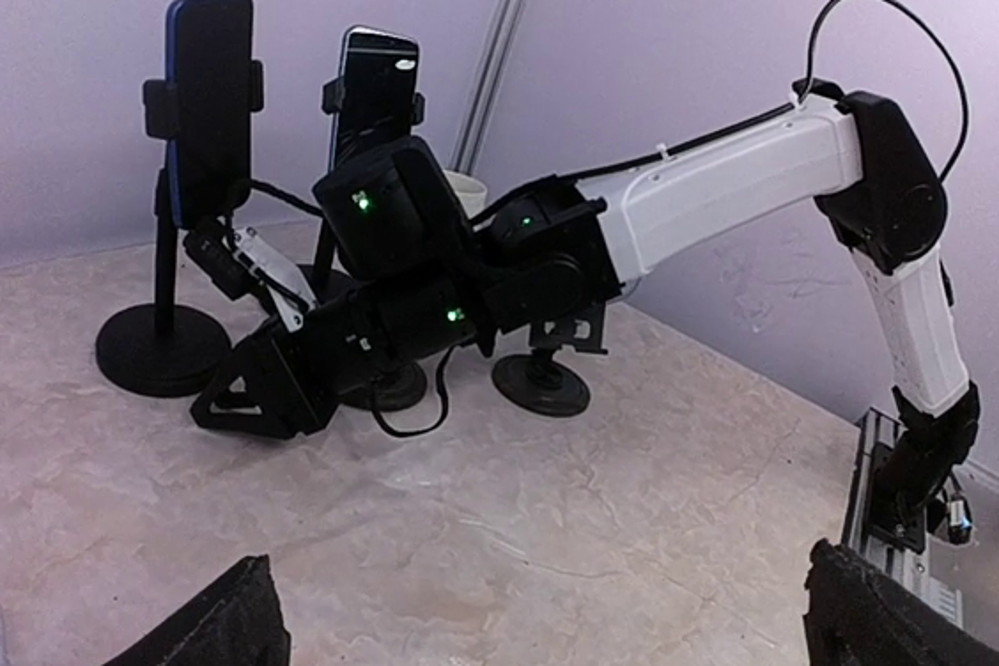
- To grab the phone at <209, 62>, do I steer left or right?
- Left.
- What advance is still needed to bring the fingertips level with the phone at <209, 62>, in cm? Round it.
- 28 cm.
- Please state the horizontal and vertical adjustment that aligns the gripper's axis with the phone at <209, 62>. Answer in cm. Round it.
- Left: 19 cm; up: 6 cm.
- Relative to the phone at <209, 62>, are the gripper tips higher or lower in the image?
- Lower.
